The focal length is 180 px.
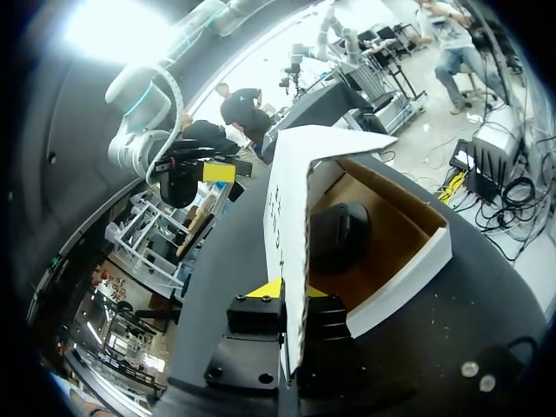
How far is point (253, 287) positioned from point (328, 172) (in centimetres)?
22.1

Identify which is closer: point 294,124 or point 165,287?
point 294,124

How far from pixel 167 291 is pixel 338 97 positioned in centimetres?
350.7

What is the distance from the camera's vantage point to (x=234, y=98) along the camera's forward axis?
6.754 feet

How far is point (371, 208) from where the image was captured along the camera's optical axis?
0.637 ft

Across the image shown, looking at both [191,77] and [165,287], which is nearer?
[165,287]

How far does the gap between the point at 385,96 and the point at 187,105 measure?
419.6 cm

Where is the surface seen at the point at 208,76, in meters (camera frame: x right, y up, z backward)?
(-1.792, 3.193, -3.030)

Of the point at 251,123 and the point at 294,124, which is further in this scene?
the point at 251,123

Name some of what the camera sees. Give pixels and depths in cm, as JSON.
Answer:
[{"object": "phone stand", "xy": [339, 235], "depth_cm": 19.3}]

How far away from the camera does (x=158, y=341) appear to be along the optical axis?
272.8 centimetres

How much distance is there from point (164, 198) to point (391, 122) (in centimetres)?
171.3

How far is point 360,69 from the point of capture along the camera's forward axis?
3.977ft

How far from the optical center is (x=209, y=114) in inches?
145.80

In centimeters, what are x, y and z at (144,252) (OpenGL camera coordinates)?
(-229.6, -61.4, -228.1)

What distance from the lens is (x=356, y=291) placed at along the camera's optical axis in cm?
14.7

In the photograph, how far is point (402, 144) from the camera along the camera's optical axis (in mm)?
1249

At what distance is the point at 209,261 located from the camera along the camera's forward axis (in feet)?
1.865
